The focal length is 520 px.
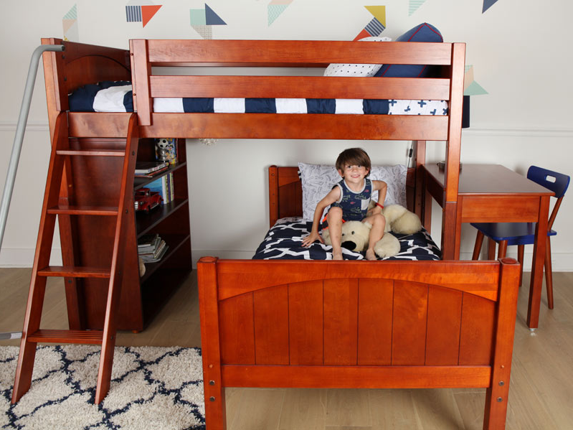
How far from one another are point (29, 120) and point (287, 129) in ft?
7.12

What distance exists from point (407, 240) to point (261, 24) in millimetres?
1613

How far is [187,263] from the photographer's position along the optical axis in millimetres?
3560

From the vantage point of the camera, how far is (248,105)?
2.11 metres

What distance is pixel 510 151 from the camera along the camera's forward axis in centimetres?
334

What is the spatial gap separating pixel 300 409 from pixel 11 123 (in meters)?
2.73

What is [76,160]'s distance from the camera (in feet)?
8.05

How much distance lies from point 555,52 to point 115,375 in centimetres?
308

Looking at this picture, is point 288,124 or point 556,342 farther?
point 556,342

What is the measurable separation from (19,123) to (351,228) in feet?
5.14

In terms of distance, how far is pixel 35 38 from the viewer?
330 cm

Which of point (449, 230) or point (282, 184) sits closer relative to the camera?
point (449, 230)

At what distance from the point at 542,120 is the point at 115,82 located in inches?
102

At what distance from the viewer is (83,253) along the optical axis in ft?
8.46

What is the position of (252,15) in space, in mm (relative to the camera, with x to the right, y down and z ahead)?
(-213, -1232, 3191)

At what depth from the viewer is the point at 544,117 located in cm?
328

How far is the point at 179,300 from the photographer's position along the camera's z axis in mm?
3097

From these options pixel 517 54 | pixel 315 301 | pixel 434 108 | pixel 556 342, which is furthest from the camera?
pixel 517 54

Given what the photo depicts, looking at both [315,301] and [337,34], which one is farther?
[337,34]

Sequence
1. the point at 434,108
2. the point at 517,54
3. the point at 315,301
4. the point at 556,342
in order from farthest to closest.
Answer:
the point at 517,54 → the point at 556,342 → the point at 434,108 → the point at 315,301

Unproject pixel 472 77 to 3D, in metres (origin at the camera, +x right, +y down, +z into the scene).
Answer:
(1.16, -0.86, 3.22)

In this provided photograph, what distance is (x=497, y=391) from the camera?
168 cm

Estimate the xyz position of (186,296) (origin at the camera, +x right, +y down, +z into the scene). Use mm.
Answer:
(-615, 496, 3164)
